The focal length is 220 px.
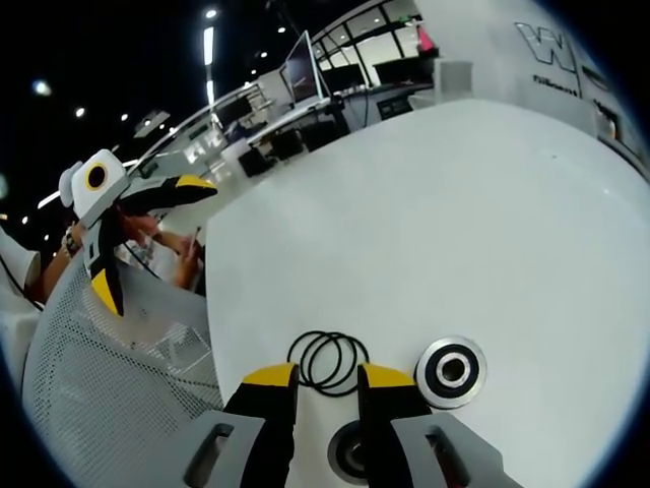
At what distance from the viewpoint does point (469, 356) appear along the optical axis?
0.089 metres

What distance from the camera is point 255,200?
1.334 feet

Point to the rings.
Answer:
(327,360)

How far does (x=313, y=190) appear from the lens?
0.337 metres

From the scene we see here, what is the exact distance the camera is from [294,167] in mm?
474

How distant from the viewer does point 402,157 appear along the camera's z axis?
31.9 cm

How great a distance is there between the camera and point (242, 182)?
3281mm

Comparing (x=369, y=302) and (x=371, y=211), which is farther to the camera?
(x=371, y=211)

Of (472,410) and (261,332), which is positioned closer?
(472,410)

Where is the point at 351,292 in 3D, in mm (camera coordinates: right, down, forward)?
(20, 28, 174)

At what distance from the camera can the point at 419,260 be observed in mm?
170

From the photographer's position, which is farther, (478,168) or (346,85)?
(346,85)

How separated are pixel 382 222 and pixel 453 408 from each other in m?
0.186

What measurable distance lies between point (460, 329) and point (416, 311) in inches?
1.39

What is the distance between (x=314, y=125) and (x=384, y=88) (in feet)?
3.682

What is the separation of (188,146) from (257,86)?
2.052 m

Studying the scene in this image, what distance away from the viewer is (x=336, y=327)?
6.17 inches

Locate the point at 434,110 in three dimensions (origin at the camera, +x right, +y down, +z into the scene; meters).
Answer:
(0.350, -0.489, 0.518)
